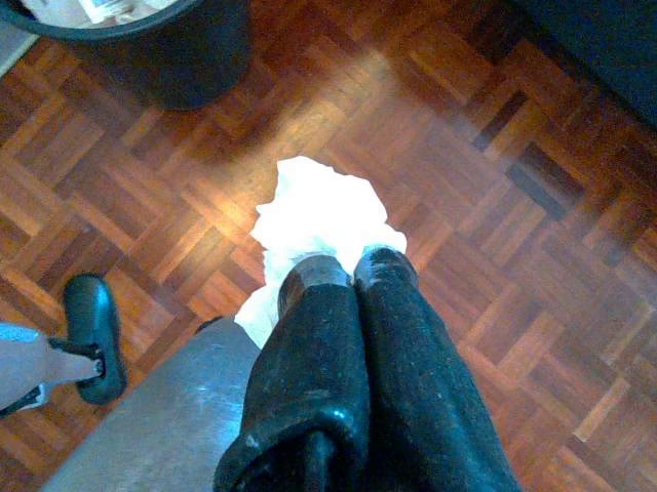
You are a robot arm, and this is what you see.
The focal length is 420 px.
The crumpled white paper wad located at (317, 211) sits 10.1 centimeters from the camera.
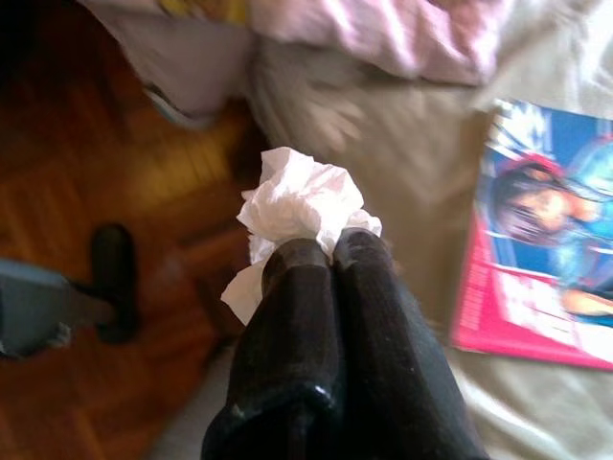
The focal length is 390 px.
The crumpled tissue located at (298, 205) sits 9.8 centimeters from the camera.
